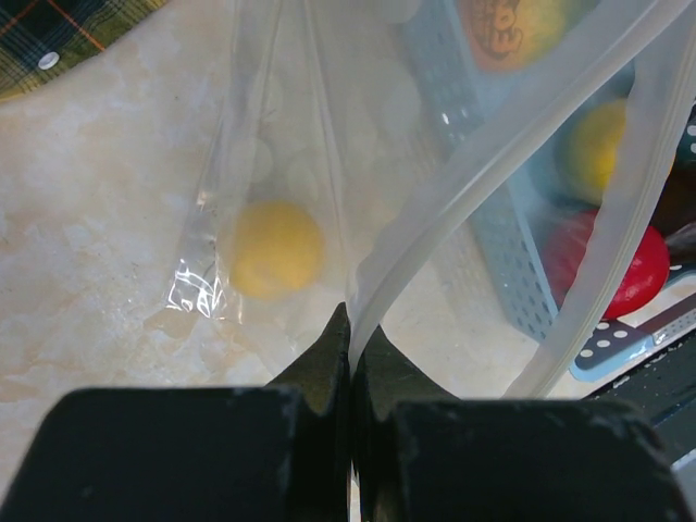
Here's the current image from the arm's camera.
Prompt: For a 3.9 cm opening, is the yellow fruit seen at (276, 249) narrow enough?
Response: No

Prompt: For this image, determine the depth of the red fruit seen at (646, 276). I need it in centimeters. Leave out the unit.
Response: 28.2

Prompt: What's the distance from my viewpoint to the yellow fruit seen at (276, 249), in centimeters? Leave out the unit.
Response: 29.0

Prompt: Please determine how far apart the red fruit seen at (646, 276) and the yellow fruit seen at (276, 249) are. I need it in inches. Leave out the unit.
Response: 9.8

